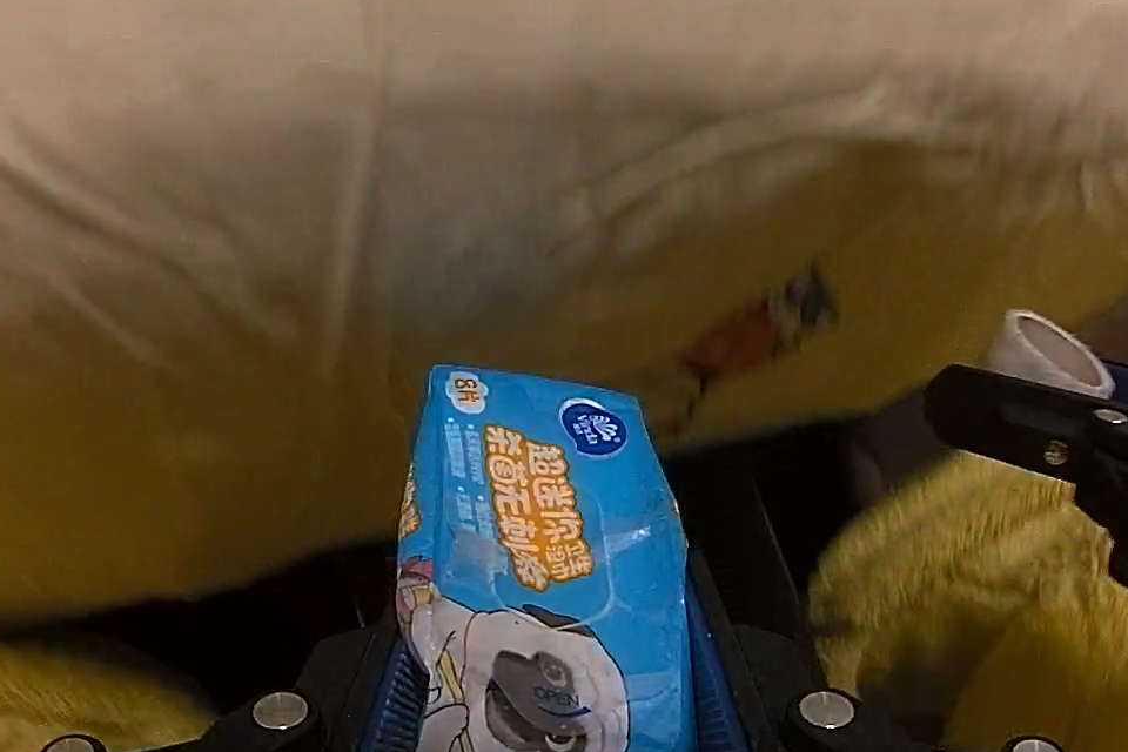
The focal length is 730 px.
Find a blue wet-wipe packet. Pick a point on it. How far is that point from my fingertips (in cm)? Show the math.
Where the fingertips would meet: pixel (554, 581), depth ≈ 13.1 cm
Blue wet-wipe packet: pixel (538, 524), depth ≈ 10.8 cm
Forward = object depth − fingertip depth = 10.8 − 13.1 = -2.3 cm
Right of the fingertips ≈ -0.2 cm
Down from the fingertips ≈ -1.5 cm
Straight-line distance = √(forward² + right² + down²) = √((-2.3)² + (-0.2)² + (-1.5)²) = 2.8 cm
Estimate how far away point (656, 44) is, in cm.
11.8
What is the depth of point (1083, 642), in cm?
21.0
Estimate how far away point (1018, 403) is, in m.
0.13
